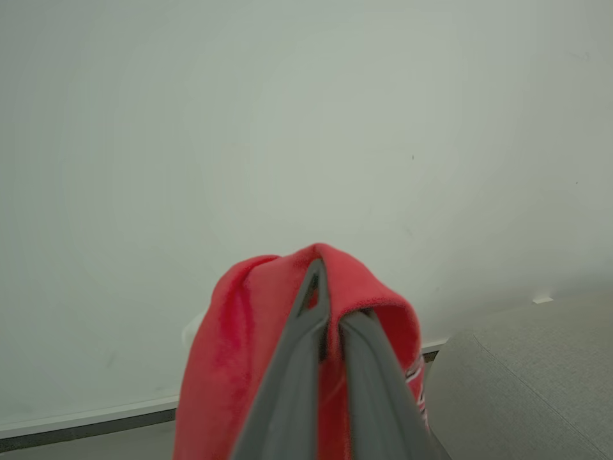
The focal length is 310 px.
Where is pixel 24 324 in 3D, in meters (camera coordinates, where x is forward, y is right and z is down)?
(0.548, -0.497, 0.166)

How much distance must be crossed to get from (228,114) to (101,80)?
7.13 inches

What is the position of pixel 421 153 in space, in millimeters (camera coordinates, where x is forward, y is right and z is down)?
(654, 243, -162)

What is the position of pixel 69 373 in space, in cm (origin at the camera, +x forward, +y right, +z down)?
(60.3, -46.3, 28.0)

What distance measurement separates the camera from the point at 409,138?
0.634 m

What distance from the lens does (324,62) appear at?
0.539 meters

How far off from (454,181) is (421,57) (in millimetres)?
274

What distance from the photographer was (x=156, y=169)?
52.5cm

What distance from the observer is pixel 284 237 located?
634 mm

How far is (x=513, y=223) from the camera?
0.808 metres

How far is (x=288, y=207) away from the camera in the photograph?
0.614 m

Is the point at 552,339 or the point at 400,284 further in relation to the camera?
the point at 400,284

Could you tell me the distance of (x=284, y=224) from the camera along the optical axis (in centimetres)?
62.4

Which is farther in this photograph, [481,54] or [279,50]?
[481,54]

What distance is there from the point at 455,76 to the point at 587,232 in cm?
73.4

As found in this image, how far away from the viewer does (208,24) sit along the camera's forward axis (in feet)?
1.556

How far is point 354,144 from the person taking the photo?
60.6cm

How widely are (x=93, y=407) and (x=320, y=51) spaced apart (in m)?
0.829

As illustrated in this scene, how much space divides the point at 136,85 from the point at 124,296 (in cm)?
36.4

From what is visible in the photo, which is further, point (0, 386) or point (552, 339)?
point (0, 386)

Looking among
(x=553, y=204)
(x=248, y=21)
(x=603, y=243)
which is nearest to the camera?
(x=248, y=21)

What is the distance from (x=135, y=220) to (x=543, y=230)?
1.022 metres

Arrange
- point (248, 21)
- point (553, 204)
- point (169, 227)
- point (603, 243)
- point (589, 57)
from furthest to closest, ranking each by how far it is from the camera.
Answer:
1. point (603, 243)
2. point (553, 204)
3. point (589, 57)
4. point (169, 227)
5. point (248, 21)
